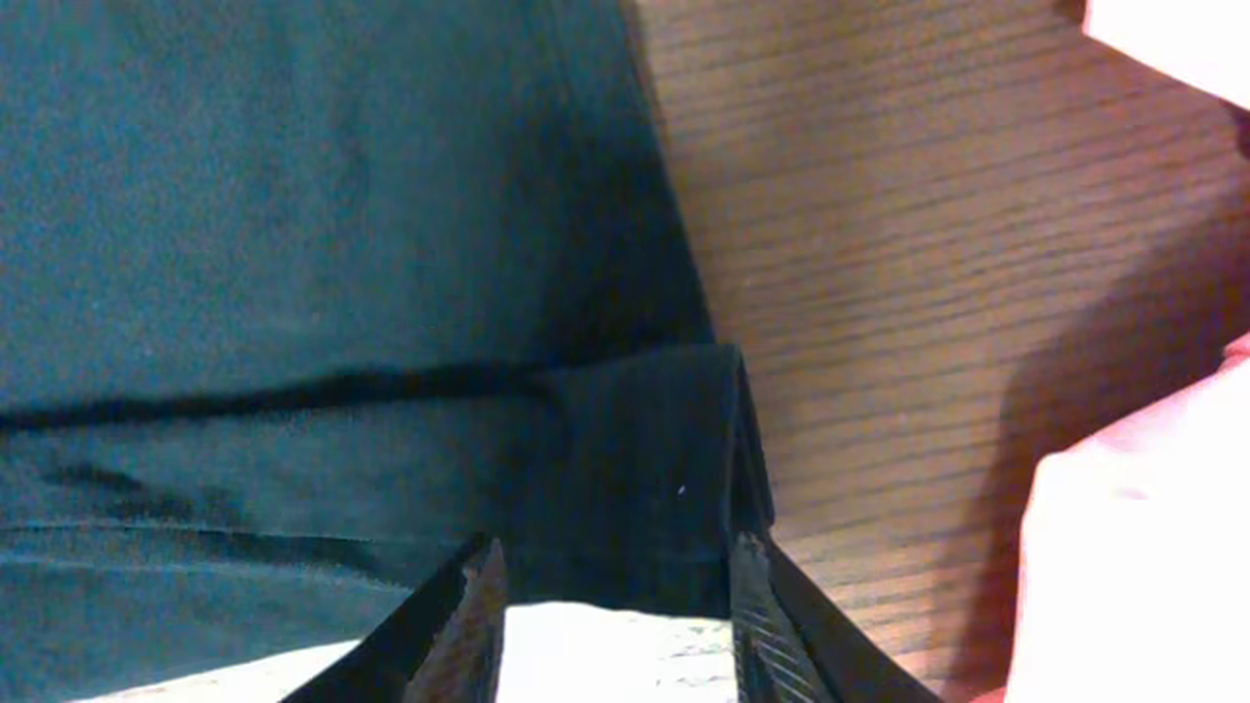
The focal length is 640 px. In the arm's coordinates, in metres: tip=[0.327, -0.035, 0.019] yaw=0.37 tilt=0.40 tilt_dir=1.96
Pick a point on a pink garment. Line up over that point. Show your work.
Pink garment: pixel (1135, 555)
Going straight down, the gripper lands at: (620, 529)
Offset right in the picture ~ 0.087 m
Offset up in the picture ~ 0.001 m
Picture right, in the arm's axes = (cos(yaw), sin(yaw)) = (cos(0.37), sin(0.37)) = (0.932, 0.362)
Picture up, in the arm's axes = (-sin(yaw), cos(yaw)) = (-0.362, 0.932)
Move = offset right * picture right + offset up * picture up = 0.087 * (0.932, 0.362) + 0.001 * (-0.362, 0.932) = (0.081, 0.032) m
New position = tip + move = (0.327, -0.035) + (0.081, 0.032) = (0.408, -0.003) m
Distance to move = sqrt(0.081**2 + 0.032**2) = 0.087 m
Lined up before the move (within 0.02 m)? 0.087 >= 0.02, so no
